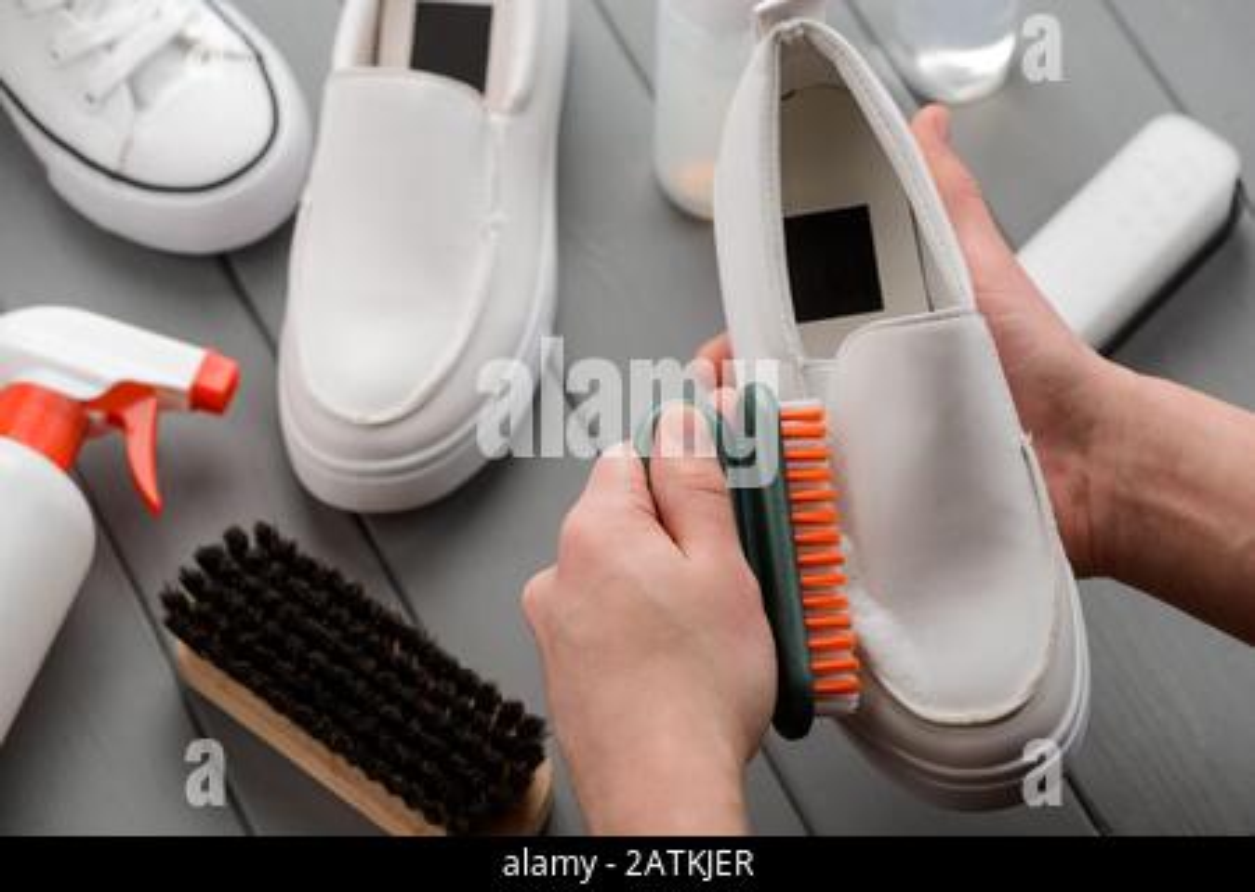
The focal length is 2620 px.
[INFO] closer one (point (542,380), the white slip-on shoe seen at (902,422)): the white slip-on shoe seen at (902,422)
[INFO] the white plastic object seen at (1136,227) observed depth: 0.954 m
[INFO] range to the wooden brush handle seen at (341,767): 0.905 m
[INFO] dist the wooden brush handle seen at (341,767) to the cleaning brush seen at (355,692): 0.033 m
[INFO] the cleaning brush seen at (355,692) depth value: 0.888 m
[INFO] the black tag inside shoe seen at (832,266) z-depth: 0.850 m
[INFO] point (126,689) distance from lens: 0.950 m
[INFO] distance camera to point (115,575): 0.962 m
